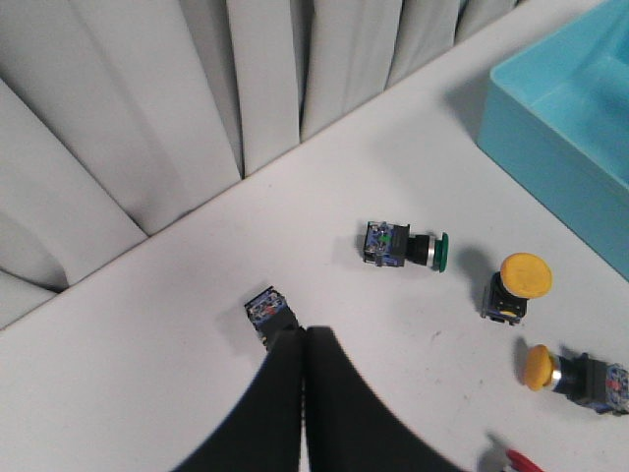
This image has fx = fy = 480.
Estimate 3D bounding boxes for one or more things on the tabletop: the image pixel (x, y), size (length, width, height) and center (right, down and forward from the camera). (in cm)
yellow push button switch: [539, 367], [3.6, 1.6, 3.6], [18.5, 11.2, 41.3] cm

